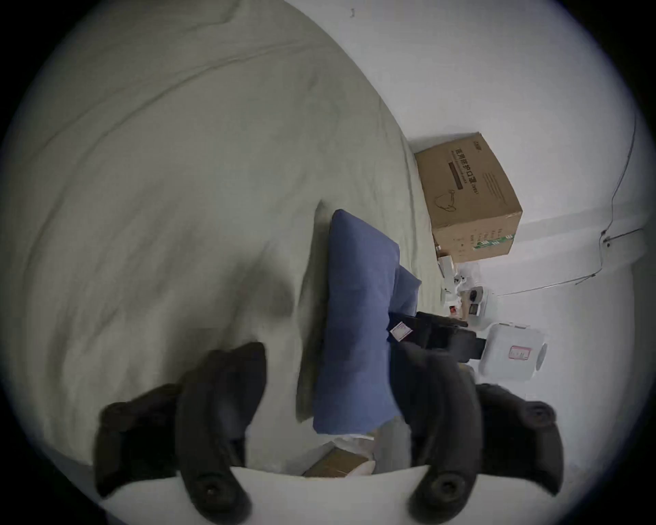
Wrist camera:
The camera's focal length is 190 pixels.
pixel (455, 235) vs pixel (266, 241), which is further away -> pixel (455, 235)
Ranking the cardboard box located at (465, 199) and pixel (306, 198) by distance from the camera, which comes out farther? -> cardboard box located at (465, 199)
which of pixel (303, 345) and pixel (207, 193) does the camera see from farther away -> pixel (303, 345)
Find which of pixel (323, 259) and pixel (442, 111) lies farther from the camera. -> pixel (442, 111)
